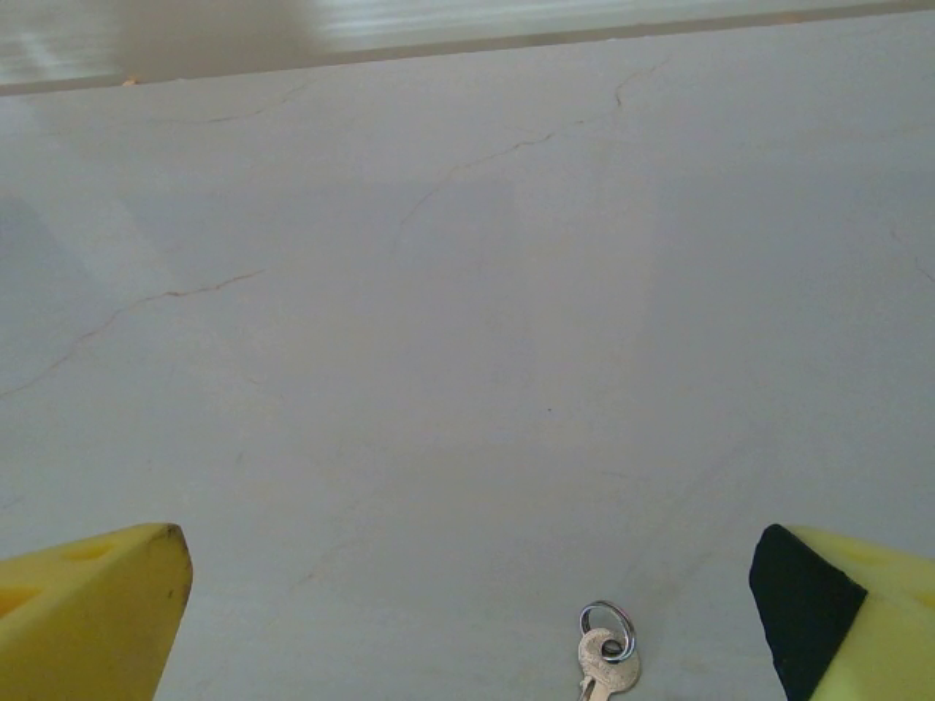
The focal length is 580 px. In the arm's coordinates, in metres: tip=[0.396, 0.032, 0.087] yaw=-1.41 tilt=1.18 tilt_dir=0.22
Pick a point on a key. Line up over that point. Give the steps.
Key: at (604, 666)
Going straight down, the gripper lands at: (512, 662)
Gap right in the image ≈ 0.024 m
Gap up in the image ≈ -0.002 m
Image right, in the arm's axes = (cos(yaw), sin(yaw)) = (cos(-1.41), sin(-1.41)) = (0.160, -0.987)
Image up, in the arm's axes = (-sin(yaw), cos(yaw)) = (0.987, 0.160)
Move = gap right × image right + gap up × image up = 0.024 × (0.160, -0.987) + (-0.002) × (0.987, 0.160) = (0.002, -0.024) m
New position = tip + move = (0.396, 0.032) + (0.002, -0.024) = (0.398, 0.008) m
Length of the move = √(0.002² + (-0.024)²) = 0.024 m
Already lined up (within 0.02 m)? 0.024 ≥ 0.02, so no
